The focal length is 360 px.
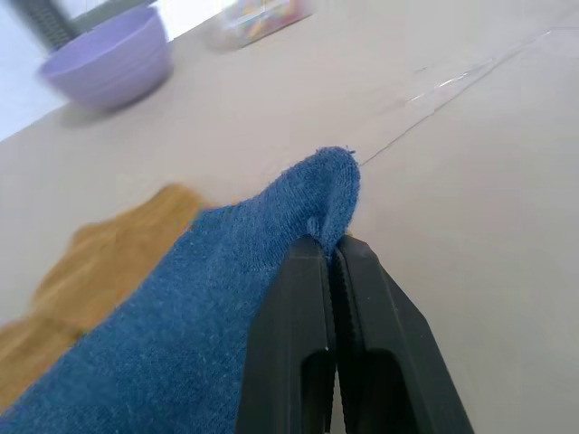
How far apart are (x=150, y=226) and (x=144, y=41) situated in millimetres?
231

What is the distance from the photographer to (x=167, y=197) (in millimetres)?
198

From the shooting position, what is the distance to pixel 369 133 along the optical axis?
0.607 feet

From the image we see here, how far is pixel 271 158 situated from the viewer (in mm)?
201

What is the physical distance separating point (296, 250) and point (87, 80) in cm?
32.0

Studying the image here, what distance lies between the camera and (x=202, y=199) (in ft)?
0.624

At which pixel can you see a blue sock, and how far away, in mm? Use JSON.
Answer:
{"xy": [226, 297], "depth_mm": 107}

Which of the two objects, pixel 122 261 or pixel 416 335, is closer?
pixel 416 335

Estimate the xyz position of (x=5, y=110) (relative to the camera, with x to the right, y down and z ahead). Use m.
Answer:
(-0.376, -0.144, 0.466)

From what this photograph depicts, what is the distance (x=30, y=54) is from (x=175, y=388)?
0.538m

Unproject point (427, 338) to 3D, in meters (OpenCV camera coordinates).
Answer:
(0.024, 0.021, 0.063)

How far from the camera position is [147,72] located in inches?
12.83

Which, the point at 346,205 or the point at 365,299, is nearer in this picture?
the point at 365,299

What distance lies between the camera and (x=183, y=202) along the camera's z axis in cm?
18.8

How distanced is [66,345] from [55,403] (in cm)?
3.9

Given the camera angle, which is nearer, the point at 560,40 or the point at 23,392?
the point at 23,392

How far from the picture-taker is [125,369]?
10.4cm

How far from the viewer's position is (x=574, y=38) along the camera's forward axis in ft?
0.583
